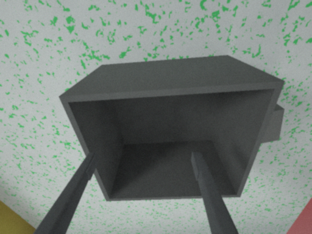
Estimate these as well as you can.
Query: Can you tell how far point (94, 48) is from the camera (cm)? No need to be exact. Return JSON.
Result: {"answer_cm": 16}
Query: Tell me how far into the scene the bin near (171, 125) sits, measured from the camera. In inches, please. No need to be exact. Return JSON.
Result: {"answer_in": 8}
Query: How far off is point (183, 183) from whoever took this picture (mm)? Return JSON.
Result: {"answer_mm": 167}
